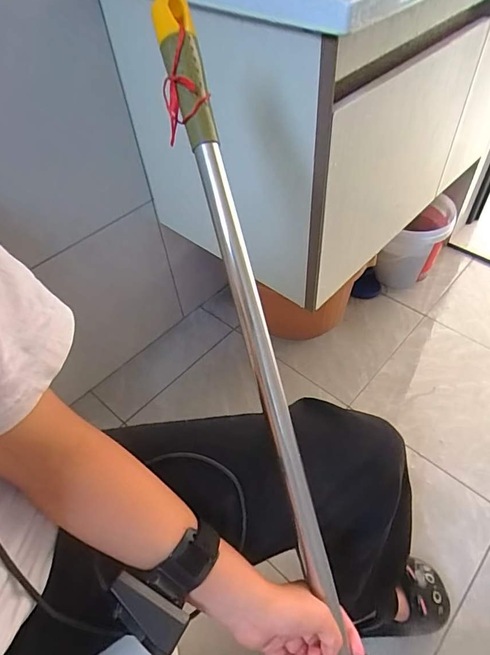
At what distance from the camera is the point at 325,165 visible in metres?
0.573

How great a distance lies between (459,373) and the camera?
1118 millimetres

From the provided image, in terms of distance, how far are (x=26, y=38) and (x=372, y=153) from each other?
624 mm

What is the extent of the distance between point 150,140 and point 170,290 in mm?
485

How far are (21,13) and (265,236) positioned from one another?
53.7cm

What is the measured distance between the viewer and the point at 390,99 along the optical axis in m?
0.623

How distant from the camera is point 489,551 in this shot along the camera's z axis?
84.2cm

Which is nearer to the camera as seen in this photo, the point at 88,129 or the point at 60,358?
the point at 60,358

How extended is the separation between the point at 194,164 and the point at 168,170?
0.272 feet

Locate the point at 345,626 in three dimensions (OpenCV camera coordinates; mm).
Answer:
(104, 309, 423)

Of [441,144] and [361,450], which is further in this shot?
[441,144]

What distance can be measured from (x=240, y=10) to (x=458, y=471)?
3.223 feet

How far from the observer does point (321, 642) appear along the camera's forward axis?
39.3 cm

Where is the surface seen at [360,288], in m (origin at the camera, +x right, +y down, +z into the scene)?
(0.354, -0.118, 1.275)

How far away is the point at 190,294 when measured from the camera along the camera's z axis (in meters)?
1.240

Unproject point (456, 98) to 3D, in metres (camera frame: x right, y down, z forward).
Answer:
(0.395, -0.425, 0.786)

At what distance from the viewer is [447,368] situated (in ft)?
3.722

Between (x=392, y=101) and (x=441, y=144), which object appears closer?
(x=392, y=101)

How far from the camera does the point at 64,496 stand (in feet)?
1.108

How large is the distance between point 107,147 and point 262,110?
40.3 cm

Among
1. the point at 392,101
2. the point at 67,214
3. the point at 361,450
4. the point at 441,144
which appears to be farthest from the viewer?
the point at 67,214

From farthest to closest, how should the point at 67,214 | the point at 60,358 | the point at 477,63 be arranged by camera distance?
the point at 67,214 → the point at 477,63 → the point at 60,358

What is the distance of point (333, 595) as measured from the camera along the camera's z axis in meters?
0.412
